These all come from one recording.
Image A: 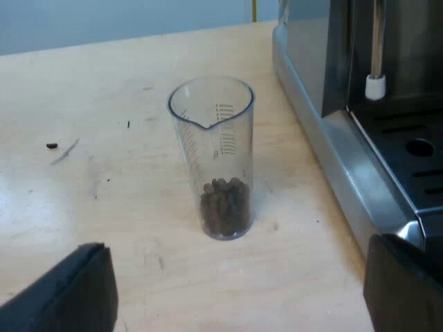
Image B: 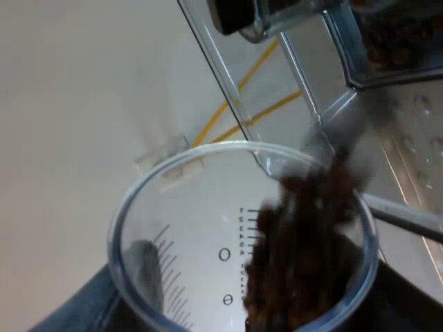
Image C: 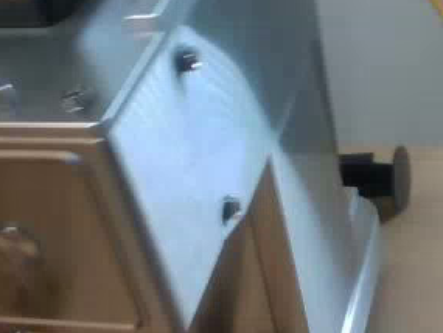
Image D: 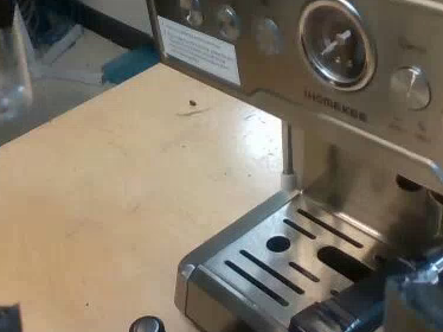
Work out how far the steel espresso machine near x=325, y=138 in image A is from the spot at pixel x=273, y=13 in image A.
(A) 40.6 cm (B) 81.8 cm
(B) 81.8 cm
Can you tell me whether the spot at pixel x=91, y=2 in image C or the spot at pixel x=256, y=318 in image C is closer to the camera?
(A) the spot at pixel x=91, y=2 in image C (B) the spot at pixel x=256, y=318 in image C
(A) the spot at pixel x=91, y=2 in image C
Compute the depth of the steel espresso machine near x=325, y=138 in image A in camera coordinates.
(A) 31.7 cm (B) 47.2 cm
(A) 31.7 cm
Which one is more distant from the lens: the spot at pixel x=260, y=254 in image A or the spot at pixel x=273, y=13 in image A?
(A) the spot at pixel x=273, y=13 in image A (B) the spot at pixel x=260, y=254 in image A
(A) the spot at pixel x=273, y=13 in image A
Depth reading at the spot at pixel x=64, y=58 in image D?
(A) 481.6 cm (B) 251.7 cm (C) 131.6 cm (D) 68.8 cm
(B) 251.7 cm
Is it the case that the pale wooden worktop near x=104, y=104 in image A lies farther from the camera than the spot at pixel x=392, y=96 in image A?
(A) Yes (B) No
(A) Yes
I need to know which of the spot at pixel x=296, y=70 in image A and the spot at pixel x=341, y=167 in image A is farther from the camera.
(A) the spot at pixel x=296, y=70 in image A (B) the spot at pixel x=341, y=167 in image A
(A) the spot at pixel x=296, y=70 in image A
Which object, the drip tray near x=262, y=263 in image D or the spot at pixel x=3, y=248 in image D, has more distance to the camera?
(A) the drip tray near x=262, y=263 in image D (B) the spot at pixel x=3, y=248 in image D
(B) the spot at pixel x=3, y=248 in image D
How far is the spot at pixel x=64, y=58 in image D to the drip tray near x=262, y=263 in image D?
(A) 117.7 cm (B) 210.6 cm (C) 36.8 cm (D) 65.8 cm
(B) 210.6 cm
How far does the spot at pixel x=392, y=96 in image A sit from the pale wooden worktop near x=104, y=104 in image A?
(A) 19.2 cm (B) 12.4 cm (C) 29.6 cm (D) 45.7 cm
(C) 29.6 cm
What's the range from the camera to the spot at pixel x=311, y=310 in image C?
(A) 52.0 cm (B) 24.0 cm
(A) 52.0 cm
